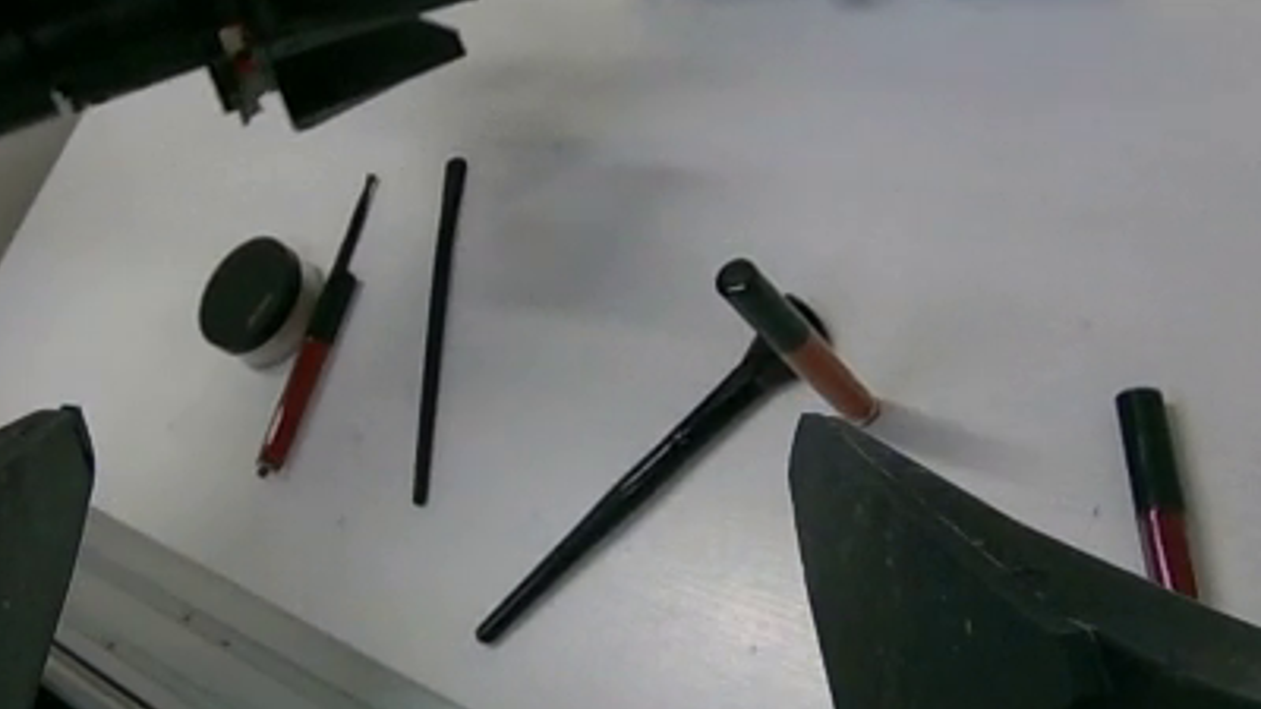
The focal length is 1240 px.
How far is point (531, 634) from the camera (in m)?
0.466
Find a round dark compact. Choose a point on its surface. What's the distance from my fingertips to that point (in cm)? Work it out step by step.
Where the fingertips would meet: pixel (432, 443), depth: about 14.9 cm
Round dark compact: pixel (260, 294), depth: about 61.1 cm
Ahead = object depth - fingertip depth = 61.1 - 14.9 = 46.2 cm
Right of the fingertips: about -10.3 cm
Down from the fingertips: about -1.4 cm
Total distance = sqrt(ahead^2 + right^2 + down^2) = sqrt(46.2^2 + (-10.3)^2 + (-1.4)^2) = 47.4 cm
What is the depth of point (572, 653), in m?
0.453
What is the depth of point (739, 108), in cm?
52.2
